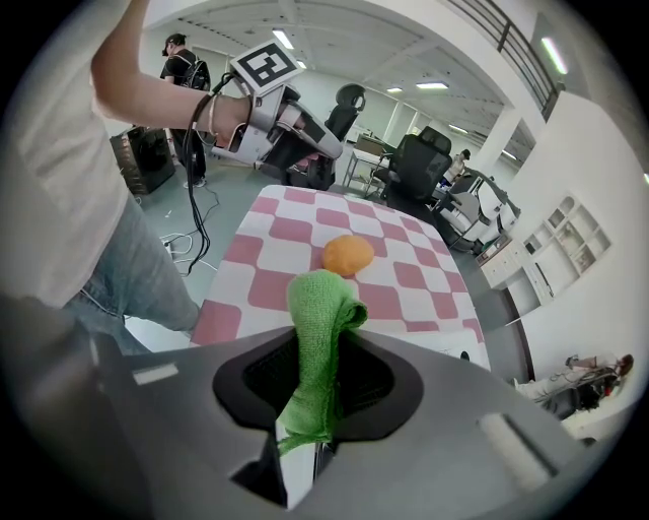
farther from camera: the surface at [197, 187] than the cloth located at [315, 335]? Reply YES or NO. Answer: YES
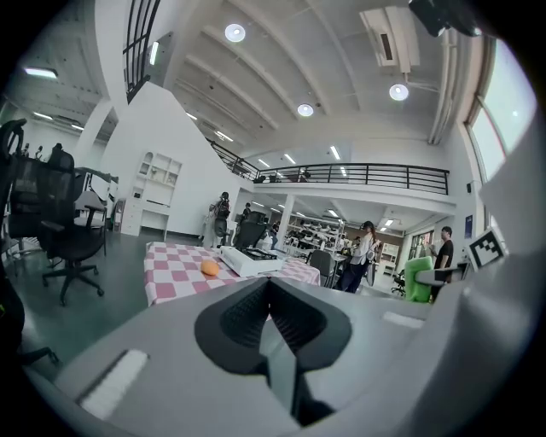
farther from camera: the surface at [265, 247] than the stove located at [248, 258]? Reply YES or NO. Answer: YES
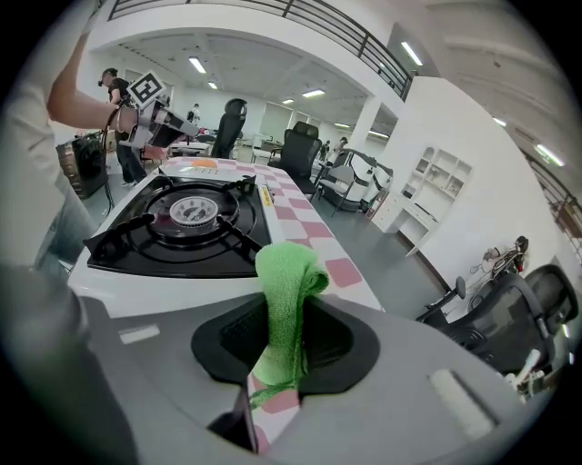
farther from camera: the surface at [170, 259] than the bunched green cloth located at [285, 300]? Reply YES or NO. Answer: YES
